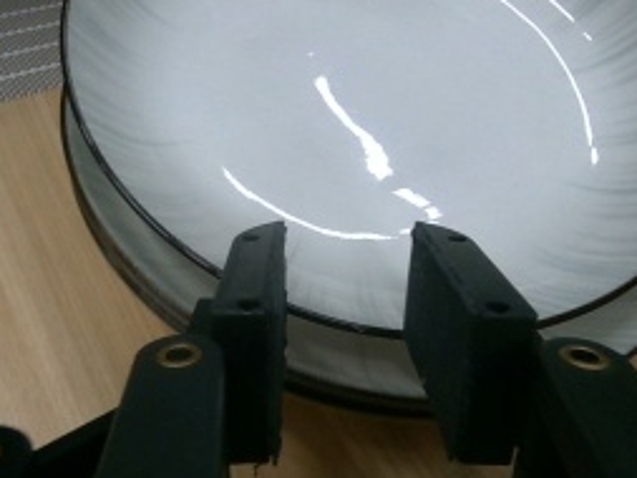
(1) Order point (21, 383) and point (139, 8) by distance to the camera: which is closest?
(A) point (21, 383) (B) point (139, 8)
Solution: (A)
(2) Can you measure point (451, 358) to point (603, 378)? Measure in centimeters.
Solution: 2.1cm
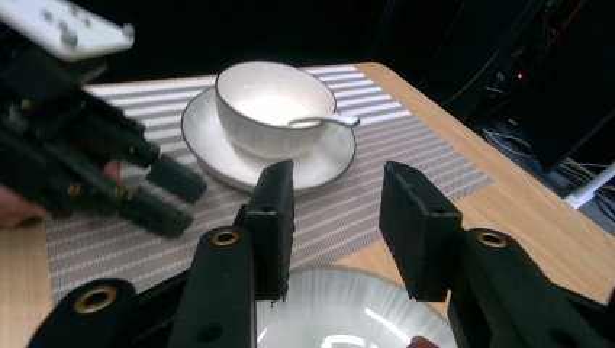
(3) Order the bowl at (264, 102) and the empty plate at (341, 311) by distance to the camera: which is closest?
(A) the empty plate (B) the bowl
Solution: (A)
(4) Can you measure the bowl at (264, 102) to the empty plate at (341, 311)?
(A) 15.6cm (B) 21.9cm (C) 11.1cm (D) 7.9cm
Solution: (B)
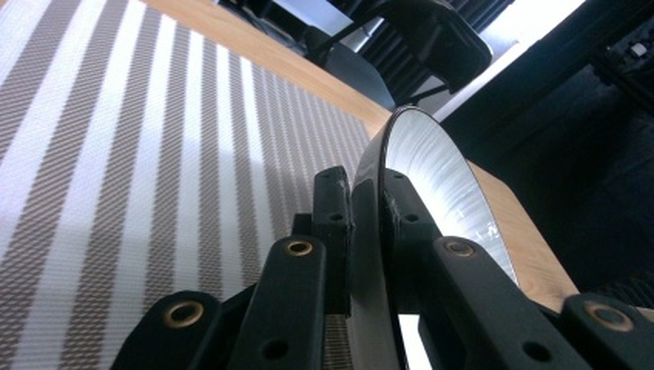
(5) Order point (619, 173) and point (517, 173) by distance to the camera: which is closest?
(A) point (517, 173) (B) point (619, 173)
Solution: (B)
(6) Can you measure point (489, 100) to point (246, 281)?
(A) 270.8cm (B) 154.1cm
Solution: (B)
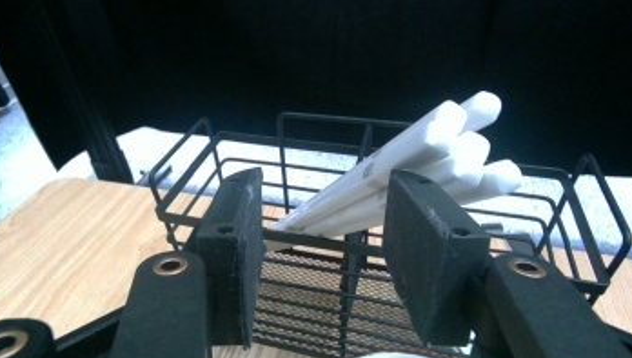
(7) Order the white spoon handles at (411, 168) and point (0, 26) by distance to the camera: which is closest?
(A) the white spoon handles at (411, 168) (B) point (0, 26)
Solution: (A)
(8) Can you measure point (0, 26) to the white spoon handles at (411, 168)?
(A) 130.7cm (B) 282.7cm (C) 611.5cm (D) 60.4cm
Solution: (A)
